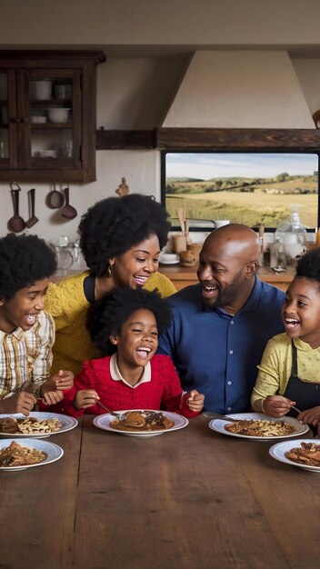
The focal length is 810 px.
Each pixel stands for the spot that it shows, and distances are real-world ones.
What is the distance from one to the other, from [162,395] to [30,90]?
10.8 ft

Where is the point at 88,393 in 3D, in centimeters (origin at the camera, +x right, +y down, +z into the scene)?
(-20, 31, 229)

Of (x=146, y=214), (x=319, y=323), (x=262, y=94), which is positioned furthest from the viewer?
(x=262, y=94)

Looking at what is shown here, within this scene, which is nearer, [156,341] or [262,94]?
[156,341]

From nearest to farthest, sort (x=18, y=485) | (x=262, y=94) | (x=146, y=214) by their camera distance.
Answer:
(x=18, y=485), (x=146, y=214), (x=262, y=94)

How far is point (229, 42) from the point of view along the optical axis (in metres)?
5.15

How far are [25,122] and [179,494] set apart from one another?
4053mm

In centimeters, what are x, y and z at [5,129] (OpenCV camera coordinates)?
(-103, -103, 538)

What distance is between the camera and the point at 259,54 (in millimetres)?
5328

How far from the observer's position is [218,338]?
2805mm

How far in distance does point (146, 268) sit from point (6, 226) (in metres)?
3.00

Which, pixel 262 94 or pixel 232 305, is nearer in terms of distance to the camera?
pixel 232 305

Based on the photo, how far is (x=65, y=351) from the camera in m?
3.00

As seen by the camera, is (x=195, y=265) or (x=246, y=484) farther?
(x=195, y=265)

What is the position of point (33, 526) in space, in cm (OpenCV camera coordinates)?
(-23, 45, 149)

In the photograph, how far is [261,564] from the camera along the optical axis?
52.5 inches

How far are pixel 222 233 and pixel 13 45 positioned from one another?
2.96 metres

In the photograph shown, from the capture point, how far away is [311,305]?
2408 millimetres

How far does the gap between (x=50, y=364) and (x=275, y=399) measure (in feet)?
3.04

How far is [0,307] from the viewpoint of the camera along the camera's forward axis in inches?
102

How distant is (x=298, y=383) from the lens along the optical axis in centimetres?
248

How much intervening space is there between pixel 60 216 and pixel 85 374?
3242mm

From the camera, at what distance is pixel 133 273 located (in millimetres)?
2834
